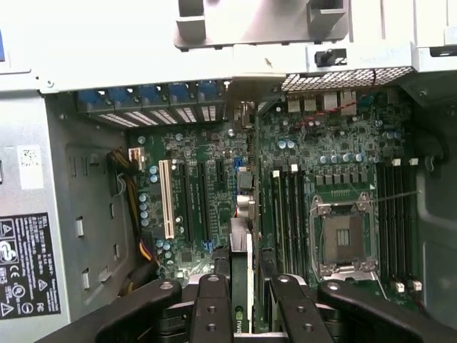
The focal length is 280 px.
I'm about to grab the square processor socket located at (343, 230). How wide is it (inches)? 1.8 in
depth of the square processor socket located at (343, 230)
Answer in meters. 0.328 m
